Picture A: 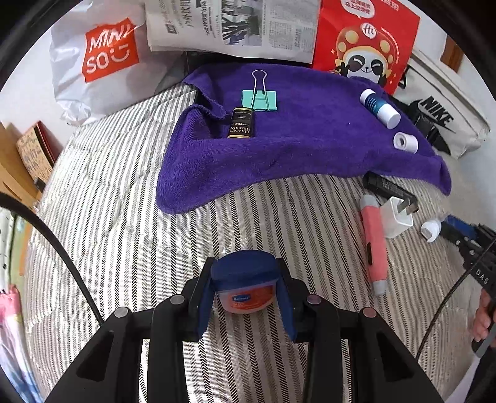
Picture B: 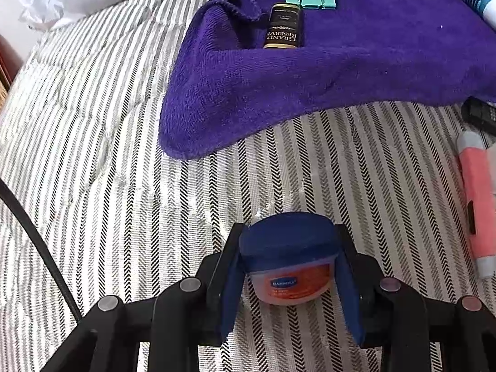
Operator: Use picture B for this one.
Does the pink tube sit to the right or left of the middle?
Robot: right
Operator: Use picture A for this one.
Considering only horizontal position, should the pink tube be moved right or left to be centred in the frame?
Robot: left
